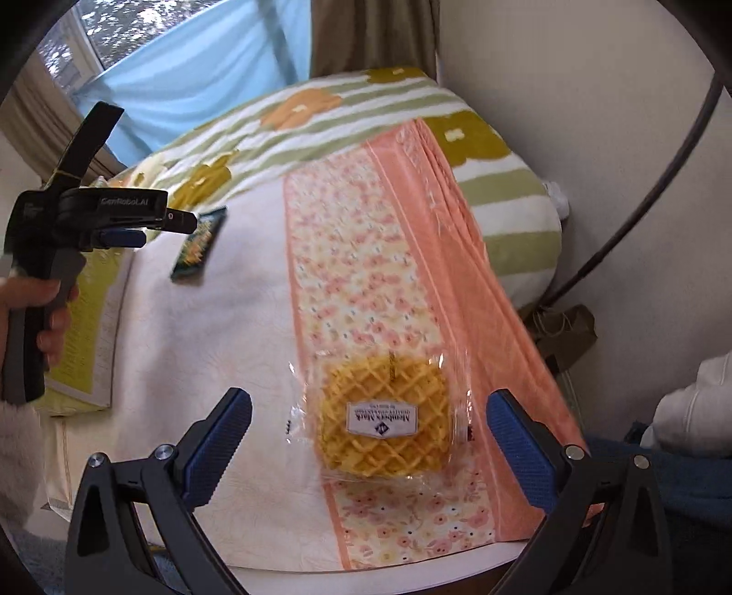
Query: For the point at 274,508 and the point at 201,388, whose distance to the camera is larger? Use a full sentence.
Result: Measured from the camera, the farther of the point at 274,508 and the point at 201,388 is the point at 201,388.
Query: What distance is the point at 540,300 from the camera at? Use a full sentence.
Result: The camera's distance to the point at 540,300 comes out to 568 mm.
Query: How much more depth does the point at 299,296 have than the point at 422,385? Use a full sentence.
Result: Relative to the camera, the point at 299,296 is deeper than the point at 422,385 by 63 mm.
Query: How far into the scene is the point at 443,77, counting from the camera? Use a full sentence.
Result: The point at 443,77 lies at roughly 872 mm from the camera.
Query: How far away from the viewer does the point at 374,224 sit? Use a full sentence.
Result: In this image, the depth of the point at 374,224 is roughly 247 mm.
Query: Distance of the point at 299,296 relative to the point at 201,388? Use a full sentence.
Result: The straight-line distance between the point at 201,388 and the point at 299,296 is 119 mm.
